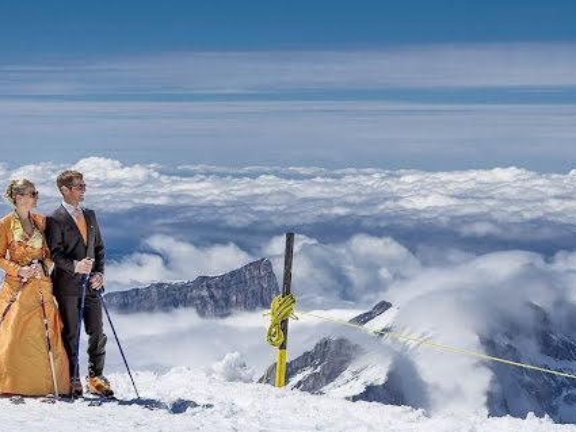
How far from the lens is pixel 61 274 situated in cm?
1647

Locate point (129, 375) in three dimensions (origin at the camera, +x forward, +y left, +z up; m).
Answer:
(19.22, 2.76, -2.81)

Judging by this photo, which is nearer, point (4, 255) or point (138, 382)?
point (4, 255)

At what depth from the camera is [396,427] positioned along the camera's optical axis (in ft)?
55.7

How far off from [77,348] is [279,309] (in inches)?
246

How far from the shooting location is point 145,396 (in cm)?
1820

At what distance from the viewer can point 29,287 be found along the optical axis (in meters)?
16.3

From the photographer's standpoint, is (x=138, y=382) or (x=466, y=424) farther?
(x=138, y=382)

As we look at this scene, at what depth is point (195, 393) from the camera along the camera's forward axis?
19.0m

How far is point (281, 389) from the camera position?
20379mm

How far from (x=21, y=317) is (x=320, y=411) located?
5.12 m

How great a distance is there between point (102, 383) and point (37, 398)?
47.7 inches

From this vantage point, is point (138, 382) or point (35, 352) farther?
point (138, 382)

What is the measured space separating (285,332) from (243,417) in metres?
5.46

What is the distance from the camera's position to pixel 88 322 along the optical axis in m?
16.8

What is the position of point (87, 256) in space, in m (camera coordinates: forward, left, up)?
(16.57, 3.01, -0.61)

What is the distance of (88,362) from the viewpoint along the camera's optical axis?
16954 millimetres

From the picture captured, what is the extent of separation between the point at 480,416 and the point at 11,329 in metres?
7.76

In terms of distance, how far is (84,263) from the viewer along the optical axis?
16261mm

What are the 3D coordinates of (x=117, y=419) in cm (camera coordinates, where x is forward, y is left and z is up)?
(1526, 236, -283)

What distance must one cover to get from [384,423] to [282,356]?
17.7 feet
